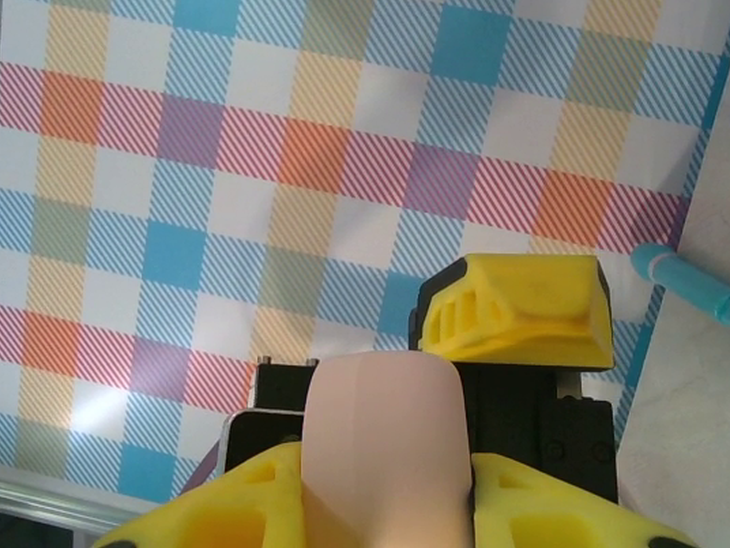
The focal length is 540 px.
The depth of the teal pen at [697, 289] is 50.2 centimetres.
From where the picture was taken, the spot at [589, 241] is about 69.7 centimetres away.
In this image, the depth of the spot at [680, 289] is roughly 53.6 centimetres.
The distance between the camera and the spot at [42, 366] comes out to 83.2 centimetres.
From the spot at [42, 366] to the spot at [589, 241] it is 82.4 centimetres.
The range from the camera to the spot at [6, 104] is 77.6 centimetres.
